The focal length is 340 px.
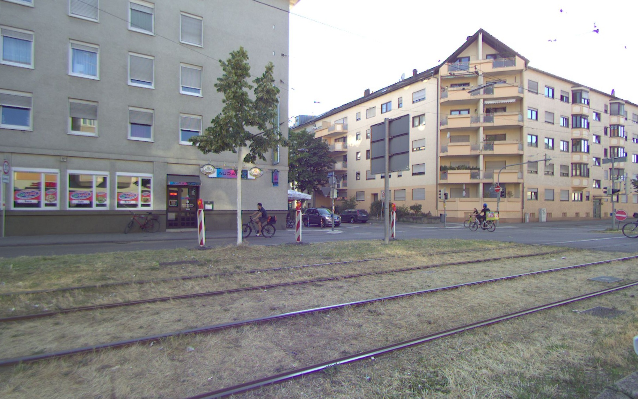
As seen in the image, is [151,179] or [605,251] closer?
[605,251]

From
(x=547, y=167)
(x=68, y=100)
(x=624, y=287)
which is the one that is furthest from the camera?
(x=547, y=167)

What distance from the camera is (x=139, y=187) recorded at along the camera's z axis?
21.6 meters

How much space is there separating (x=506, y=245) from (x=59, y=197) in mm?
19238

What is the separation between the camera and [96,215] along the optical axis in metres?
16.9

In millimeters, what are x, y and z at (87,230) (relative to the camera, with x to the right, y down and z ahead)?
(-11334, 1471, 16731)

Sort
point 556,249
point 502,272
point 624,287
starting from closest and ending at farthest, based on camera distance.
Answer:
point 624,287, point 502,272, point 556,249

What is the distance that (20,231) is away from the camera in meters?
15.4

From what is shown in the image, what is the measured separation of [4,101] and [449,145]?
34.5 metres

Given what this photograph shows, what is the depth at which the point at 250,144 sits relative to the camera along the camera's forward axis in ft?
31.9

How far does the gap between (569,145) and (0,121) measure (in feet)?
168

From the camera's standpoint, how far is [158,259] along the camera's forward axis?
26.3ft

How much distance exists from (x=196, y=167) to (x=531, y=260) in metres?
16.6

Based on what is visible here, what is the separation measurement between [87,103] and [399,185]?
33.6m

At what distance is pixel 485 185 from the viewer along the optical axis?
116 ft

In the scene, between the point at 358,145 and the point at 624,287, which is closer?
the point at 624,287

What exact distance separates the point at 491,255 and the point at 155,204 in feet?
52.7

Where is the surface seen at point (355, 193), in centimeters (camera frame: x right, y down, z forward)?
(502, -79, 4751)

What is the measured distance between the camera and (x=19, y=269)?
259 inches

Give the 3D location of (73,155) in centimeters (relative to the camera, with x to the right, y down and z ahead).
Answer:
(-1178, -203, 1644)

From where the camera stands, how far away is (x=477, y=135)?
35606mm

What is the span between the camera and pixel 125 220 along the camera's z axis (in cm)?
1752
